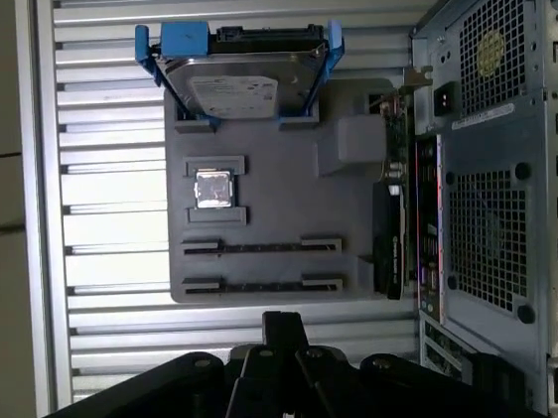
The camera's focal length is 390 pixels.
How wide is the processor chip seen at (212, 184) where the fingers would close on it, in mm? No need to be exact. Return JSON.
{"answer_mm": 34}
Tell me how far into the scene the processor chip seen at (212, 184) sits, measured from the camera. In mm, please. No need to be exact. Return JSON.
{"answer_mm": 355}
